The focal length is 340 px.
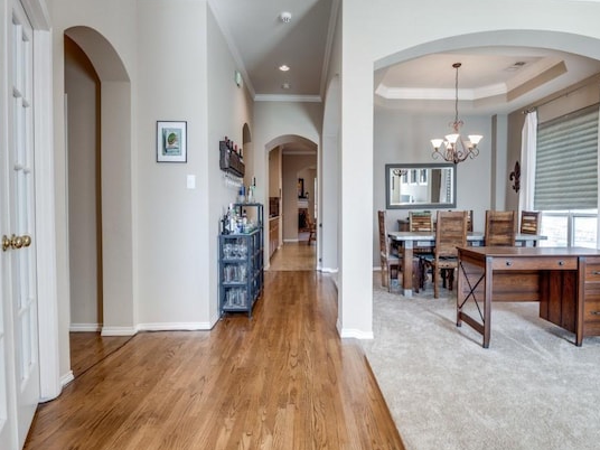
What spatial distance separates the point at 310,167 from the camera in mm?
12260

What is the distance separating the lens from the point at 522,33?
285 centimetres

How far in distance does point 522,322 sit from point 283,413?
8.40 feet

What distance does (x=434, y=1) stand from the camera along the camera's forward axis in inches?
110

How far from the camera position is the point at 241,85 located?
4542 mm

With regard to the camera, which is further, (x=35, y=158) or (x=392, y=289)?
(x=392, y=289)

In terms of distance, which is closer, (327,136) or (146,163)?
(146,163)

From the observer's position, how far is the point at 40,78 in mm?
1956

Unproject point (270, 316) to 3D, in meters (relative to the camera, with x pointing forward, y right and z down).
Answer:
(3.55, -0.29, 0.92)

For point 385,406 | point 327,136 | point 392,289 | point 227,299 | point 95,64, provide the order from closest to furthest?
point 385,406, point 95,64, point 227,299, point 392,289, point 327,136

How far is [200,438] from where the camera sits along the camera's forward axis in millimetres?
1708

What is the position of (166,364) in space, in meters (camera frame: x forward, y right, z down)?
(2.52, -0.94, 0.98)

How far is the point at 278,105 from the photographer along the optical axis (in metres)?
5.81

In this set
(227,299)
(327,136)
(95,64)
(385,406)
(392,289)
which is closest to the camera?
(385,406)

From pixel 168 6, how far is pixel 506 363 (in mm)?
3945

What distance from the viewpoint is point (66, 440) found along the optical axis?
5.70 ft

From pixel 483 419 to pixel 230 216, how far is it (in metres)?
2.83

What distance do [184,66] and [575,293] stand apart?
3.79m

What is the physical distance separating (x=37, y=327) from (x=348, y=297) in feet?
6.78

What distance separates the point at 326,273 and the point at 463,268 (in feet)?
9.06

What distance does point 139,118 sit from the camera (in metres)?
3.06

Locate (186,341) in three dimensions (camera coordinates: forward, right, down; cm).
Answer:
(292, -93, 96)
